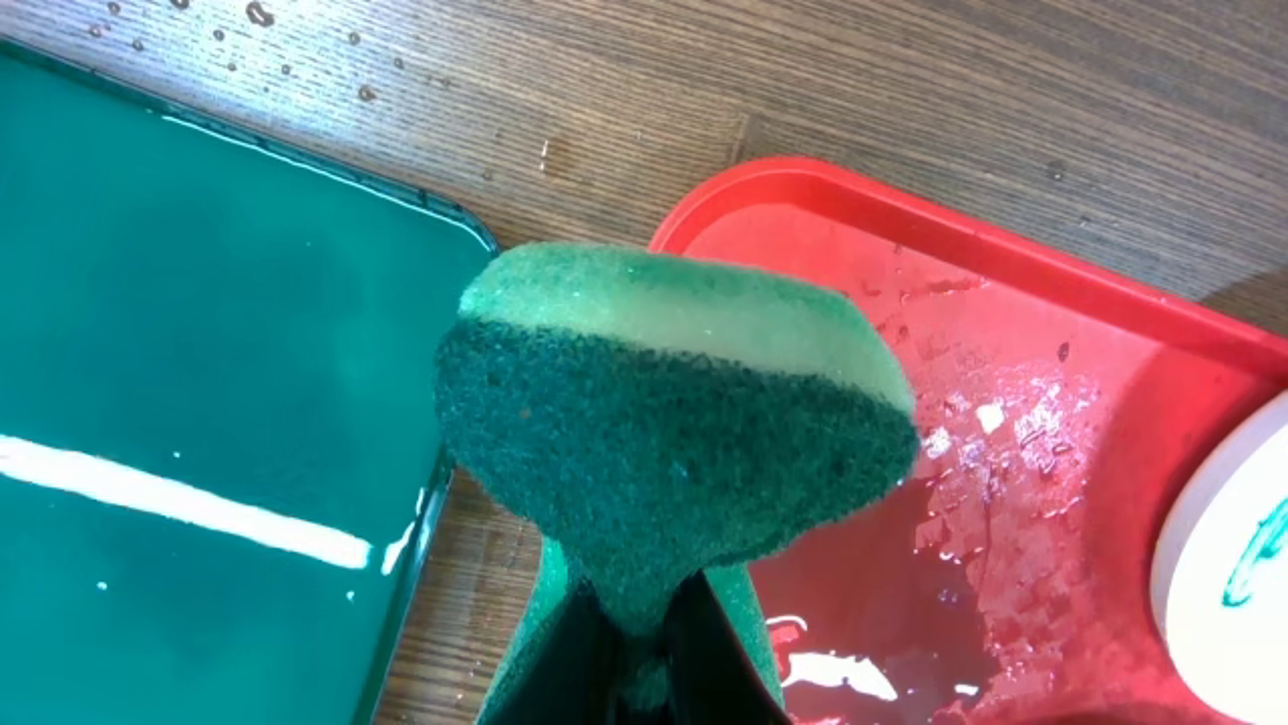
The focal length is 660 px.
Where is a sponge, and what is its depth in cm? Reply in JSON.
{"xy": [677, 399], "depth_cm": 7.0}
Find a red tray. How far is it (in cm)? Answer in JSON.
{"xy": [973, 587], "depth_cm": 27.2}
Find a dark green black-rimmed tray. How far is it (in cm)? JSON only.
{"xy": [234, 278], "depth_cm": 21.0}
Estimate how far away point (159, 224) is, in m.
0.20
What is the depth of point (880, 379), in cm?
7.5
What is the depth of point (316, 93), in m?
0.20
